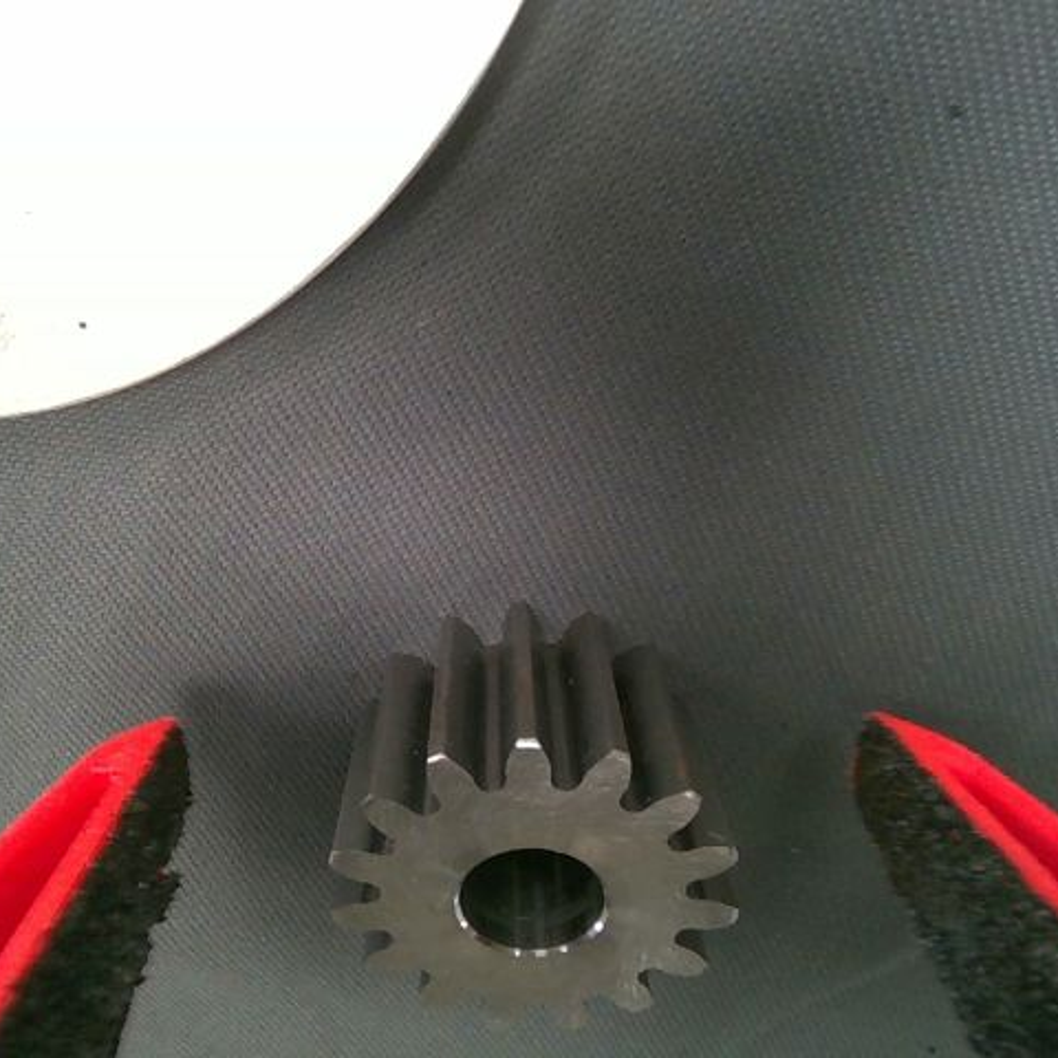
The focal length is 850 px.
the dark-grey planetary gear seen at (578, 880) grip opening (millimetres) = 38
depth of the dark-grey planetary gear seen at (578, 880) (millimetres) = 89
